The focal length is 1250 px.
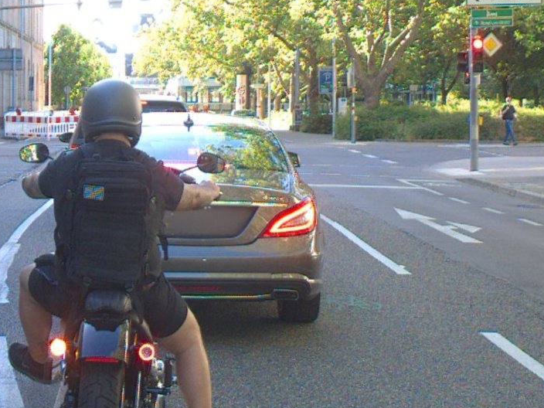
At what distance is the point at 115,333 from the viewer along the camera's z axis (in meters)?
4.54

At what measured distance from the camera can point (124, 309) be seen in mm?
4677

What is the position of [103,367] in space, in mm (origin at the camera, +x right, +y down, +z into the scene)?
(-604, 553, 4467)

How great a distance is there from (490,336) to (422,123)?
150ft

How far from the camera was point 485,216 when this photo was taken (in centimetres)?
1834

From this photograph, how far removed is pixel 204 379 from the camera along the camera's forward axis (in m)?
5.32

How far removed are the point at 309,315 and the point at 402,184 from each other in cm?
1670

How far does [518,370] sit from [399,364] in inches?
27.6

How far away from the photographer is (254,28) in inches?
2840

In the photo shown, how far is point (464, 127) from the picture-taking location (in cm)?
5336

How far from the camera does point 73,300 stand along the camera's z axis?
16.4 ft

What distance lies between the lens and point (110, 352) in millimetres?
4414

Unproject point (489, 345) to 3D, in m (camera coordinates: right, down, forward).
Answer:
(1.41, 0.88, 8.41)

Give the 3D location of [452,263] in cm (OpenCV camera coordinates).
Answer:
(177, 55, 1257)

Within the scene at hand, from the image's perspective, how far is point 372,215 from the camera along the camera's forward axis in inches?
717
